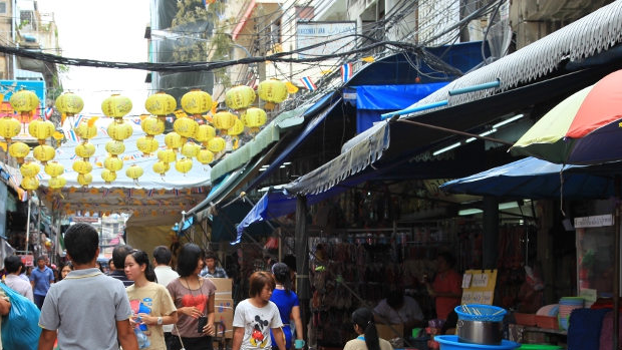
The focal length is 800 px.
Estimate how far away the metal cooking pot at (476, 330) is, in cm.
653.9
